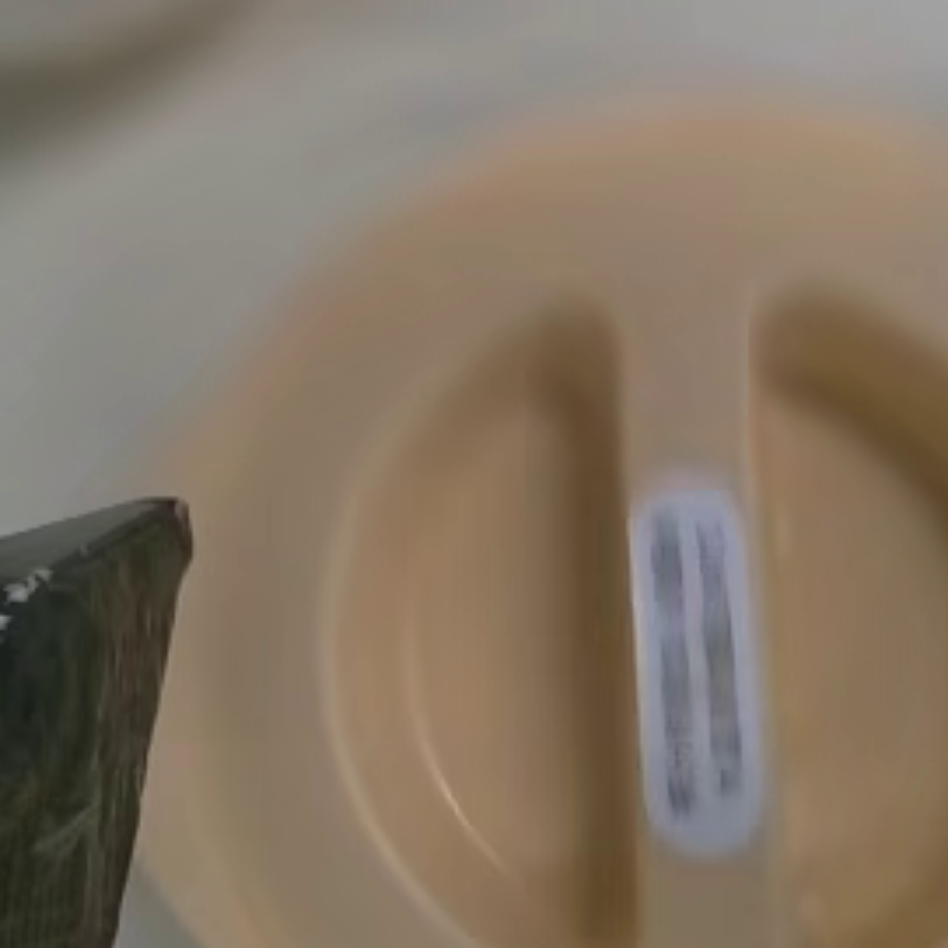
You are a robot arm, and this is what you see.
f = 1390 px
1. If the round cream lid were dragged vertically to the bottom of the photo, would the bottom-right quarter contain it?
Yes
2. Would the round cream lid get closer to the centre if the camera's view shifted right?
Yes
